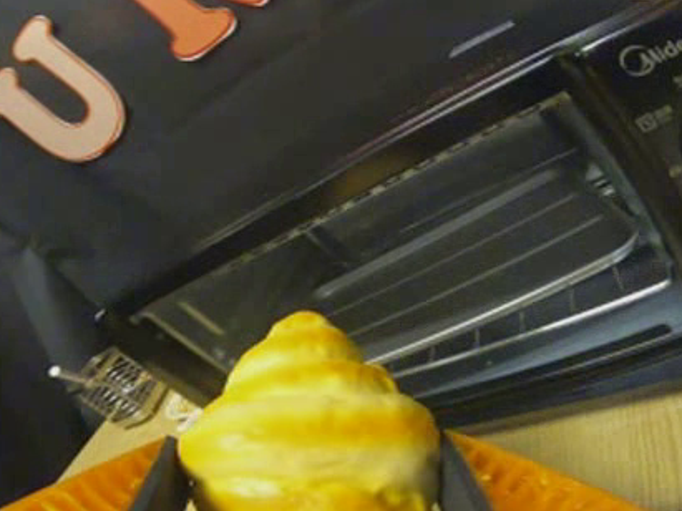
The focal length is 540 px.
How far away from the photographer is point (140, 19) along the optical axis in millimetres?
778

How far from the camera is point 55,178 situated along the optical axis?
99.9 centimetres

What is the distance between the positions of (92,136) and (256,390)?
3.136ft

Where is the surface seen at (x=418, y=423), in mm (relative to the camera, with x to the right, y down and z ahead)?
(21, 50, 135)

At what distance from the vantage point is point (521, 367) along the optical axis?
0.261 m

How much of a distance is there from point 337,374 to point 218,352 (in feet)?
0.759

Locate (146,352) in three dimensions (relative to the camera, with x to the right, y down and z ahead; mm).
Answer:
(-117, 68, 310)

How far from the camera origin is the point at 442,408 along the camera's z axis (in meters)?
0.284

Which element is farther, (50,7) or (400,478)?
(50,7)

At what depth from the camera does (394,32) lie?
730 millimetres

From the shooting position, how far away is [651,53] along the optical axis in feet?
0.484

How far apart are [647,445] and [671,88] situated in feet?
0.569

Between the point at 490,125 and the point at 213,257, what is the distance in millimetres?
139

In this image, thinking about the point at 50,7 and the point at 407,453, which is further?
the point at 50,7

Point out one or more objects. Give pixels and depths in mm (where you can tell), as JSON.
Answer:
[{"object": "toaster oven", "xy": [508, 221]}, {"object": "croissant", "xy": [312, 483], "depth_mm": 112}]

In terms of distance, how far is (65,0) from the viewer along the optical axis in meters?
0.772

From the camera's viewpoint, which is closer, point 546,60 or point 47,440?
point 546,60

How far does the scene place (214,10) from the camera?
0.756 m
